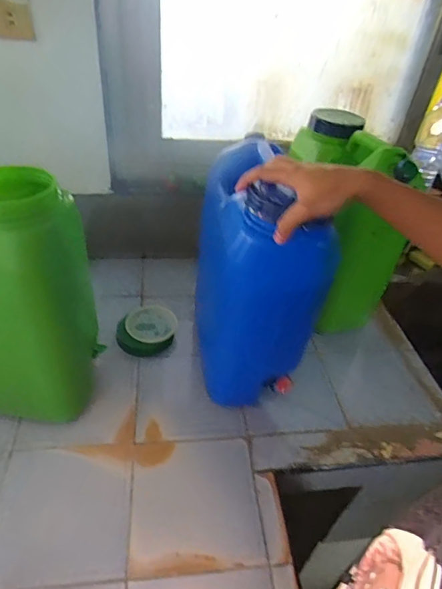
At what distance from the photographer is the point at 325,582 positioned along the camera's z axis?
1.004 meters

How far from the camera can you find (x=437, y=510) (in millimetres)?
349

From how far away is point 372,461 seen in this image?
0.711m

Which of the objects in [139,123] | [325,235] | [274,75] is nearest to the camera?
[325,235]

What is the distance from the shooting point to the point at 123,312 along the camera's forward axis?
94.5 cm

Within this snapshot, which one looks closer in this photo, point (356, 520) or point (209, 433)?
point (209, 433)

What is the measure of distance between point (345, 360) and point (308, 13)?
27.79 inches

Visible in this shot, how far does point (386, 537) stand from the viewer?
40.2cm

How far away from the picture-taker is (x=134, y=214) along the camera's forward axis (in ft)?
3.487

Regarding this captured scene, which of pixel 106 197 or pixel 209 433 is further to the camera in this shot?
pixel 106 197

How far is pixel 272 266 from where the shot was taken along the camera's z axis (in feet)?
1.867

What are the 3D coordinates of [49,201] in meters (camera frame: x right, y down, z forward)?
(-0.224, -0.122, 0.525)

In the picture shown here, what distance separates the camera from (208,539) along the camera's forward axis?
0.598 metres

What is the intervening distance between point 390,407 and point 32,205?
0.734 metres

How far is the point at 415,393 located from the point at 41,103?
1016mm

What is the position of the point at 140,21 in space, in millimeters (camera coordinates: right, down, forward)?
(-165, -561, 827)

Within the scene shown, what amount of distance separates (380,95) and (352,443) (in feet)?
2.773

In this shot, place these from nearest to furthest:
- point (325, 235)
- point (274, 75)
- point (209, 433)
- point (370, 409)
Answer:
point (325, 235), point (209, 433), point (370, 409), point (274, 75)

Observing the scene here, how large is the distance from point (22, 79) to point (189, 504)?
0.886 metres

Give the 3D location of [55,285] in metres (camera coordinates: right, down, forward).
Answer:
(-0.246, -0.013, 0.596)

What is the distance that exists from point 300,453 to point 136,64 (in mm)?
860

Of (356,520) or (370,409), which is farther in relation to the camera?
(356,520)

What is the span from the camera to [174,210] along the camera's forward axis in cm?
107.3
